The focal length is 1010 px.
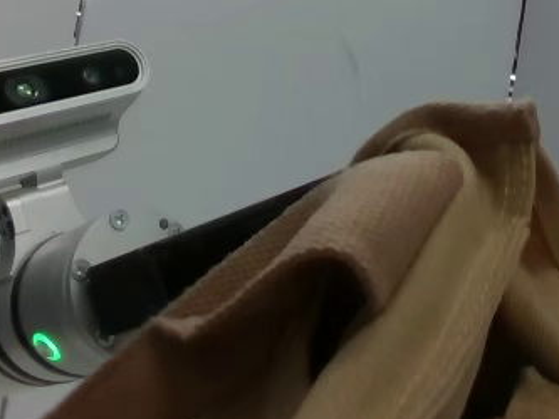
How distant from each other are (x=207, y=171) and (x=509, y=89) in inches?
11.74

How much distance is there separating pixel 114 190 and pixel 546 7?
1.367 ft

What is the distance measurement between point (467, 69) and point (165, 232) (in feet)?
2.045

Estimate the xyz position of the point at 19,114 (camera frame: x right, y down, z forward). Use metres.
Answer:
(-0.091, -0.034, 0.364)

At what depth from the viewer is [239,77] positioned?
0.846 meters

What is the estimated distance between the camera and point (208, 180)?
84.6 centimetres

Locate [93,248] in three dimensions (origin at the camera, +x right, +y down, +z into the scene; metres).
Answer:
(-0.060, 0.012, 0.335)

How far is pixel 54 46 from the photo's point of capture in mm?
794

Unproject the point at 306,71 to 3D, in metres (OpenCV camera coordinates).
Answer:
(0.023, -0.119, 0.866)

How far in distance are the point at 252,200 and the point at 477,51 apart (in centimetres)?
25.3

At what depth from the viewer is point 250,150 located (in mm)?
856

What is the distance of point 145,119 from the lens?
0.824m

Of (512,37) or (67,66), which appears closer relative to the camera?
(67,66)

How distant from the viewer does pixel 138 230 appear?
0.342 meters

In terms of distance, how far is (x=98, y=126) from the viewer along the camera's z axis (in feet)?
1.295

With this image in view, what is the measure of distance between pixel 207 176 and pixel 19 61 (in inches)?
18.73

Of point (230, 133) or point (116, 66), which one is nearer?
point (116, 66)

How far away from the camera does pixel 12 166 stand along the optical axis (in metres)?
0.376

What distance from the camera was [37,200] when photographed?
1.250 feet

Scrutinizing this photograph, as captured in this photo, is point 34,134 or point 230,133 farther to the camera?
point 230,133
